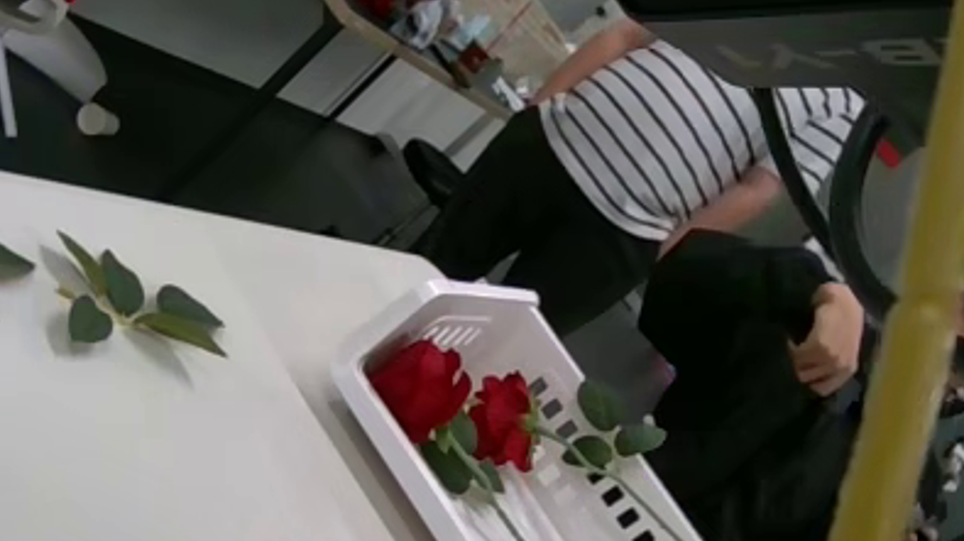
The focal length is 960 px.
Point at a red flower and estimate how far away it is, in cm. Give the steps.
Pixel: (422, 388)
Opposite edges: (401, 351), (452, 420)
Size in the image = √((452 - 401)² + (420 - 351)²) = 86 px
Real size ≈ 6.5 cm
Depth = focal length · real size / size in the image = 960 · 6.5 / 86 = 72.6 cm
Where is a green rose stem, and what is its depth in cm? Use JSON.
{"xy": [483, 485], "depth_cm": 76.8}
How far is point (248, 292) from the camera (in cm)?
75.6
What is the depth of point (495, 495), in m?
0.851
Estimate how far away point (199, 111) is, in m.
2.898
